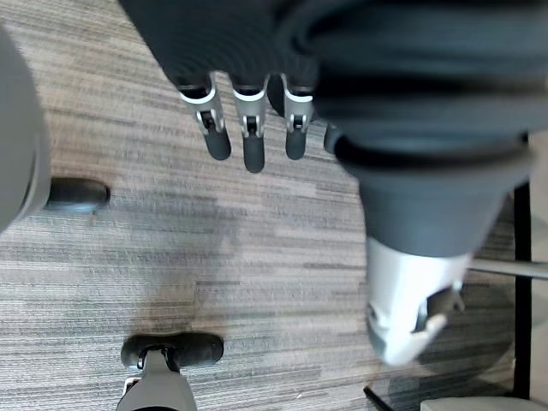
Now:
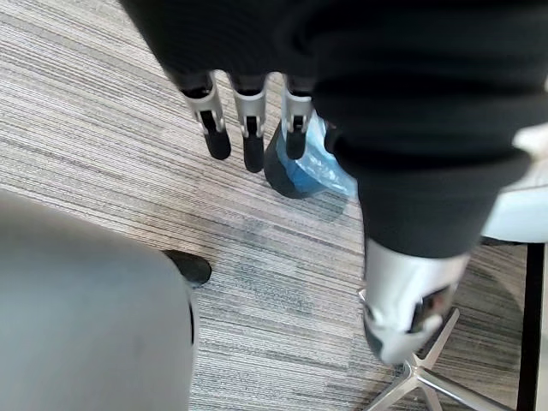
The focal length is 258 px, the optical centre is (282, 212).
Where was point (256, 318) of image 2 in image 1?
[291, 237]
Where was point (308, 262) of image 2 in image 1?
[327, 182]
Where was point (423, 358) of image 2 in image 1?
hidden
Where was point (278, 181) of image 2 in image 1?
hidden
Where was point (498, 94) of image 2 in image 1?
on the gripper
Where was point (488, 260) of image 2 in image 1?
hidden
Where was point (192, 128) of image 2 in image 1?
hidden
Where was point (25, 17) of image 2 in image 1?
out of view
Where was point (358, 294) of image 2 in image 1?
hidden
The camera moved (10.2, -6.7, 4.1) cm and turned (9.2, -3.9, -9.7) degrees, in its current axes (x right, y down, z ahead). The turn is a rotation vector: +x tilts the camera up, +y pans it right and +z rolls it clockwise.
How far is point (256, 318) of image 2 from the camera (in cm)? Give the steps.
Same point in image 1: (291, 237)
Lens distortion: small
Corrected for the turn = (291, 237) rotated by (-9.2, 3.9, 9.7) degrees = (301, 283)
Parallax in x = 301 - 256 = 45 px
Pixels from centre = 301 - 282 = 19 px
Depth = (focal length · move right - pixels from centre · move ahead) / parallax = (258 · 10.2 - 19 · 4.1) / 45 = (2631.6 - 77.9) / 45 = 2553.7 / 45 = 56.7 cm
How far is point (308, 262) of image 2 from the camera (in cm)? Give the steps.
Same point in image 1: (327, 182)
Lens distortion: small
Corrected for the turn = (327, 182) rotated by (-9.2, 3.9, 9.7) degrees = (346, 233)
Parallax in x = 346 - 308 = 38 px
Pixels from centre = 346 - 282 = 64 px
Depth = (focal length · move right - pixels from centre · move ahead) / parallax = (258 · 10.2 - 64 · 4.1) / 38 = (2631.6 - 262.4) / 38 = 2369.2 / 38 = 62.3 cm
